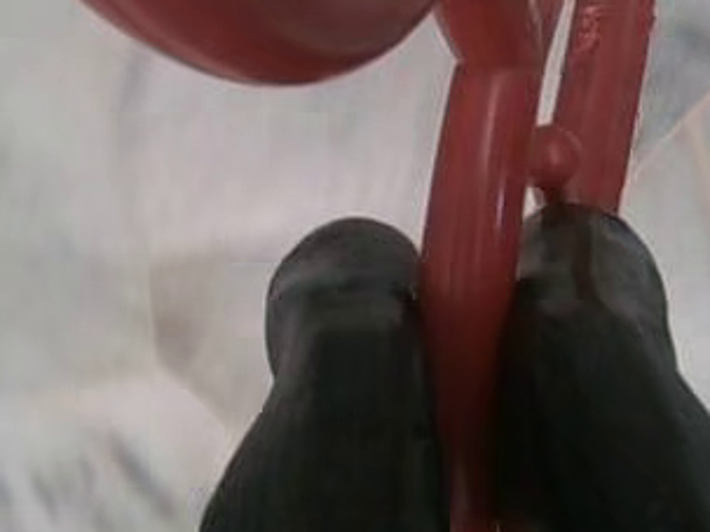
Question: Please tell me the depth of the spot at (429,251) as seen from the camera. (Unit: inches)
Answer: 3.3 in.

Question: Compute the norm of the vector from the spot at (97,237) to the spot at (429,251). (Unit: inches)
Answer: 27.7 in.

Question: What's the distance to the spot at (50,371) from the camera position in inches?
Answer: 30.8 in.

Question: Does the spot at (507,158) lie farther from the camera than the spot at (97,237)? (Y/N)
Answer: N.

Question: Which object has the greater depth, the spot at (125,315) or the spot at (444,343)?
Answer: The spot at (125,315).

Question: Distance of the spot at (137,530) from the lens in inches?
Answer: 30.3 in.

Question: what is distance between the spot at (137,530) and the spot at (507,158)
(Unit: inches)
Answer: 29.4 in.

